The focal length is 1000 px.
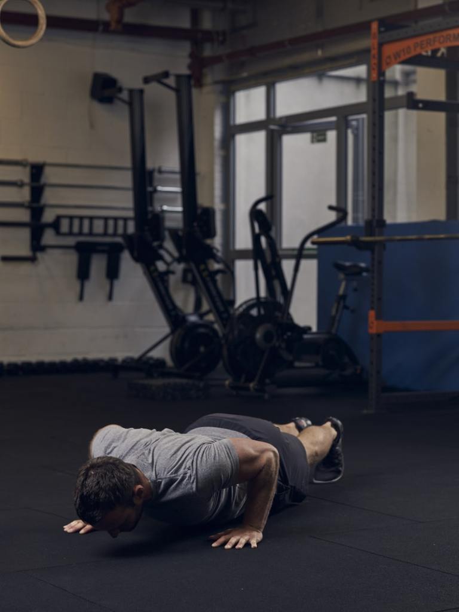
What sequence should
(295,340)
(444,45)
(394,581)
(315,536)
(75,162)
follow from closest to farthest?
(394,581) < (315,536) < (444,45) < (295,340) < (75,162)

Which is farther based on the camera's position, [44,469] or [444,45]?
[444,45]

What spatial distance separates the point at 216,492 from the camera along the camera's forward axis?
2.93 meters

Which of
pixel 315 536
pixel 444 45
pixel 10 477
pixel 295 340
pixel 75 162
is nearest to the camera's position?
pixel 315 536

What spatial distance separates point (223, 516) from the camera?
3.18 m

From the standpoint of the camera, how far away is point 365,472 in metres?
4.19

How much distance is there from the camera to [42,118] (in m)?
9.09

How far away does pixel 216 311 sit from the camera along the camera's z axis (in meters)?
7.66

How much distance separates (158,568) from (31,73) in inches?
278

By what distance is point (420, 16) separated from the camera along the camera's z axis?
307 inches

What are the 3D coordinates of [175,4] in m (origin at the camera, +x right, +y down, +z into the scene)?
(-0.52, -2.92, 9.69)

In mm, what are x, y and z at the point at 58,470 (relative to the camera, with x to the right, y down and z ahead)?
(-726, 698, 4250)

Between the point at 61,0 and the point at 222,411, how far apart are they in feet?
15.6

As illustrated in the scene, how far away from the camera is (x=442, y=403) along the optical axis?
21.4 ft

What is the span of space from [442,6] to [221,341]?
3.05 metres

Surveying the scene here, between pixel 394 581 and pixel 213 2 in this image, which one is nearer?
pixel 394 581

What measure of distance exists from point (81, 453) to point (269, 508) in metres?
1.84

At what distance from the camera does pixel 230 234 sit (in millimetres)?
10125

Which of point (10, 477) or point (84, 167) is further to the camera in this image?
point (84, 167)

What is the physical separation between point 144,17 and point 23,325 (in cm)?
318

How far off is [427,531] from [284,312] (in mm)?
3871

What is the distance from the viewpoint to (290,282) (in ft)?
31.4

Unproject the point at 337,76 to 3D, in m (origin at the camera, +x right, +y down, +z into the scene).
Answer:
(0.98, -2.08, 9.04)
